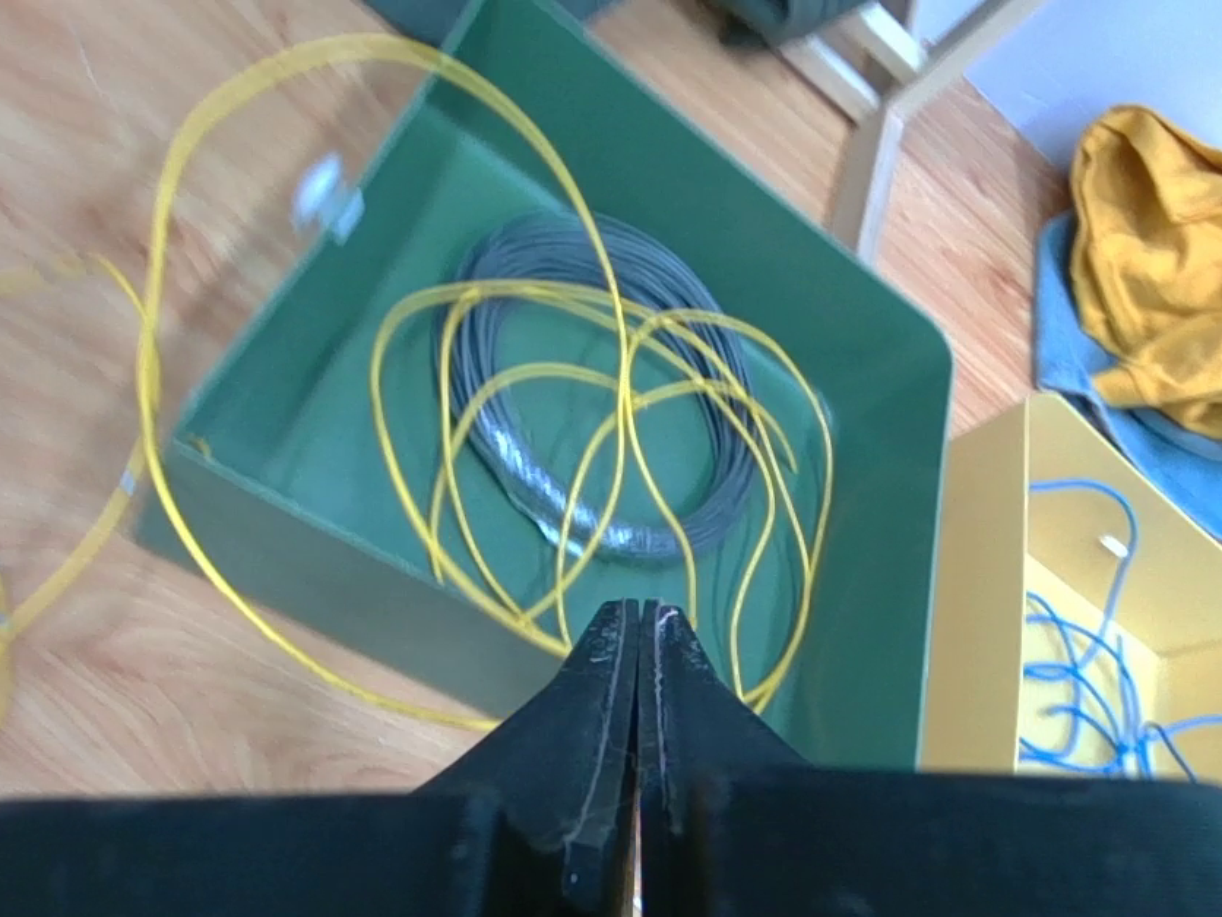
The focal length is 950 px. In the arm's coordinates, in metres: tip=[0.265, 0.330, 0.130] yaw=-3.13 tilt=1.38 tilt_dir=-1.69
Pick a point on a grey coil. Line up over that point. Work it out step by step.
Grey coil: at (540, 250)
Going straight down, the gripper lands at: (402, 761)
Offset right in the picture ≈ 0.024 m
Offset up in the picture ≈ 0.165 m
Picture right, in the arm's axes = (cos(yaw), sin(yaw)) = (cos(-3.13), sin(-3.13)) = (-1.000, -0.012)
Picture up, in the arm's axes = (-sin(yaw), cos(yaw)) = (0.012, -1.000)
Move = offset right × picture right + offset up × picture up = 0.024 × (-1.000, -0.012) + 0.165 × (0.012, -1.000) = (-0.022, -0.165) m
Goal = tip + move = (0.265, 0.330) + (-0.022, -0.165) = (0.243, 0.165) m
Length of the move = √((-0.022)² + (-0.165)²) = 0.166 m
Lined up already (within 0.02 m)? 0.166 ≥ 0.02, so no
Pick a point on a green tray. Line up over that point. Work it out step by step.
Green tray: at (332, 568)
Going straight down, the gripper lands at: (402, 761)
Offset right in the picture ≈ -0.033 m
Offset up in the picture ≈ 0.028 m
Picture right, in the arm's axes = (cos(yaw), sin(yaw)) = (cos(-3.13), sin(-3.13)) = (-1.000, -0.012)
Picture up, in the arm's axes = (-sin(yaw), cos(yaw)) = (0.012, -1.000)
Move = offset right × picture right + offset up × picture up = -0.033 × (-1.000, -0.012) + 0.028 × (0.012, -1.000) = (0.033, -0.028) m
Goal = tip + move = (0.265, 0.330) + (0.033, -0.028) = (0.298, 0.302) m
Length of the move = √(0.033² + (-0.028)²) = 0.043 m
Lined up already (within 0.02 m)? 0.043 ≥ 0.02, so no
